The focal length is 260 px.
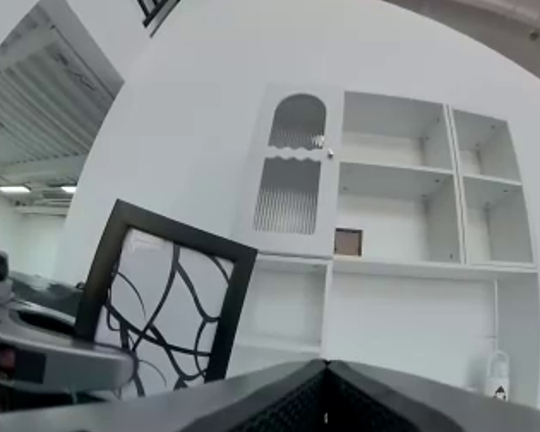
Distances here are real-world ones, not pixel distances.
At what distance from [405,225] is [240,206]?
2.057ft

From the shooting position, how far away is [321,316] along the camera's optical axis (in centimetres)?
86.8

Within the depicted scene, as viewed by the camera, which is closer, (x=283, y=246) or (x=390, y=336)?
(x=283, y=246)

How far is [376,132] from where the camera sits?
3.466 feet

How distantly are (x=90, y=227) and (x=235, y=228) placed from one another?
97.2 centimetres

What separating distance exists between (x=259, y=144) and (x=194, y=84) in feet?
2.96

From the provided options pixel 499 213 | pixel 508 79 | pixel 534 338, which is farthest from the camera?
pixel 508 79

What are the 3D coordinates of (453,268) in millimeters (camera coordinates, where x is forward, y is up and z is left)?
(618, -148, -527)

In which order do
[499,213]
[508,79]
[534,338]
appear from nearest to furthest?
[534,338] < [499,213] < [508,79]

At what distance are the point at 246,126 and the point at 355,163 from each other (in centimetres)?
67.0

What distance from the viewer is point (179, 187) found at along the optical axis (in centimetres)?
121.7

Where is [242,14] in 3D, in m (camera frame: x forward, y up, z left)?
(1.688, 1.457, 0.259)

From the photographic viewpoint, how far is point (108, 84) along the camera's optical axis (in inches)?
66.58

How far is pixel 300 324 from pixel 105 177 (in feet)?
4.15

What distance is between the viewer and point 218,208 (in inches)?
44.56

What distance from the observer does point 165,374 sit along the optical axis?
0.17m

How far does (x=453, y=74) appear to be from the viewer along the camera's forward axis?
1.17 meters

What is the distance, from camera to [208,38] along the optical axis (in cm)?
163.6

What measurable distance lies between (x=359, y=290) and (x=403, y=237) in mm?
273

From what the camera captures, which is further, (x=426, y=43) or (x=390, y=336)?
(x=426, y=43)

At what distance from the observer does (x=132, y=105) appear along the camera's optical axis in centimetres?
152.5

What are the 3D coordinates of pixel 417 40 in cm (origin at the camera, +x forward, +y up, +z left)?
(131.5, 115.3, -86.7)

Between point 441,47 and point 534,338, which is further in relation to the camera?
point 441,47
